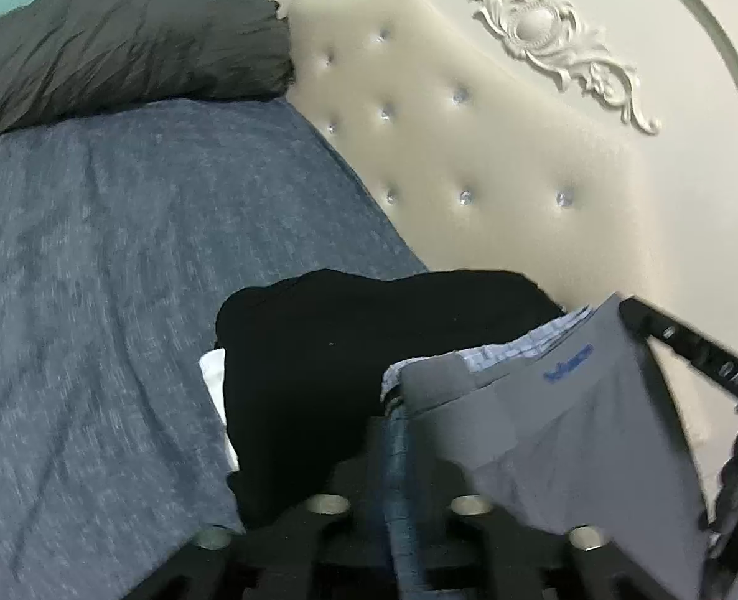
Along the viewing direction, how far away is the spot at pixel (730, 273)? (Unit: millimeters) Approx. 266mm
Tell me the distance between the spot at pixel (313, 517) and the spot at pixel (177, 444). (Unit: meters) Approx. 0.317m
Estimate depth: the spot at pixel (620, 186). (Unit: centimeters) Approx. 33.5cm
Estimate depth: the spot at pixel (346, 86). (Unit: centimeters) Approx. 58.4cm
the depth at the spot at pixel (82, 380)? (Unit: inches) Approx. 12.0in
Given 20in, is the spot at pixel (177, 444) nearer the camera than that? Yes
